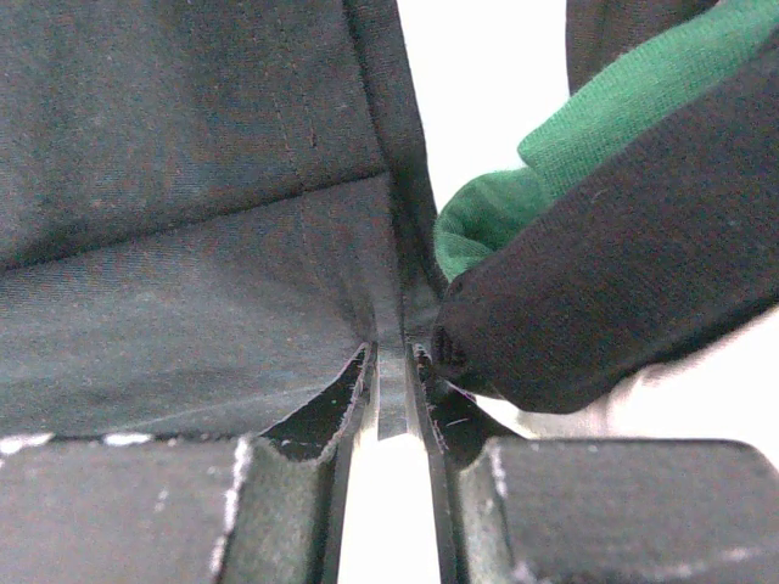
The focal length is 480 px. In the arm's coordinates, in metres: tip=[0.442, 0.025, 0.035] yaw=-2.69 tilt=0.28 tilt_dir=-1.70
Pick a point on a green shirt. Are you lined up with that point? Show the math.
Green shirt: pixel (548, 159)
Where the gripper would land: (389, 340)
Error right in the image: about 0.022 m
Error up in the image: about 0.074 m
Image right, in the arm's axes = (cos(yaw), sin(yaw)) = (cos(-2.69), sin(-2.69)) = (-0.900, -0.436)
Image up, in the arm's axes = (-sin(yaw), cos(yaw)) = (0.436, -0.900)
Move = error right * image right + error up * image up = 0.022 * (-0.900, -0.436) + 0.074 * (0.436, -0.900) = (0.012, -0.076) m
New position = tip + move = (0.442, 0.025) + (0.012, -0.076) = (0.454, -0.051) m
Length of the move = sqrt(0.012^2 + (-0.076)^2) = 0.077 m
Lined up (within 0.02 m)? 0.077 >= 0.02, so no
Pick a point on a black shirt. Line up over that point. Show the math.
Black shirt: pixel (196, 243)
Where the gripper would land: (389, 340)
Error right in the image: about -0.048 m
Error up in the image: about 0.042 m
Image right, in the arm's axes = (cos(yaw), sin(yaw)) = (cos(-2.69), sin(-2.69)) = (-0.900, -0.436)
Image up, in the arm's axes = (-sin(yaw), cos(yaw)) = (0.436, -0.900)
Move = error right * image right + error up * image up = -0.048 * (-0.900, -0.436) + 0.042 * (0.436, -0.900) = (0.062, -0.017) m
New position = tip + move = (0.442, 0.025) + (0.062, -0.017) = (0.504, 0.008) m
Length of the move = sqrt(0.062^2 + (-0.017)^2) = 0.064 m
Lined up before moving (within 0.02 m)? 0.064 >= 0.02, so no
